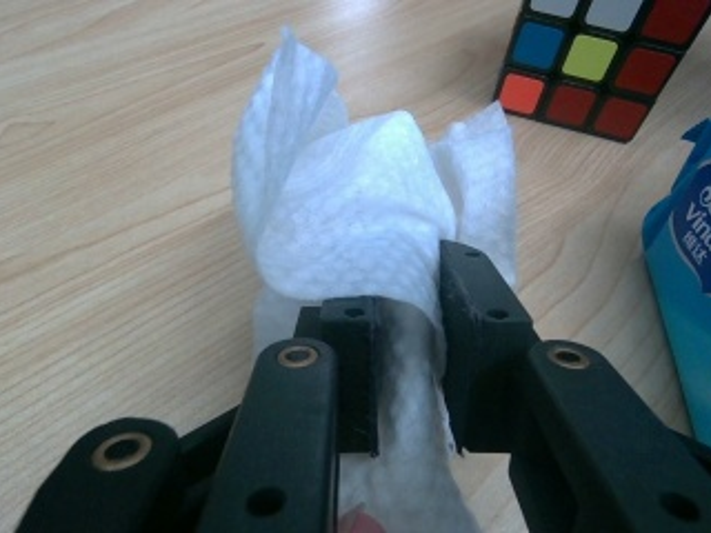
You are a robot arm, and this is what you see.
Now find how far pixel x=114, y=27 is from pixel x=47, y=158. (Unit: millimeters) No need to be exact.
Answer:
Approximately 89 millimetres.
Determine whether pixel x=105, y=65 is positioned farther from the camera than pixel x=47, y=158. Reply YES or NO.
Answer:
YES.
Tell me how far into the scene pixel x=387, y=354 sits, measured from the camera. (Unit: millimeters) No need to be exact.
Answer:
Approximately 90 millimetres.
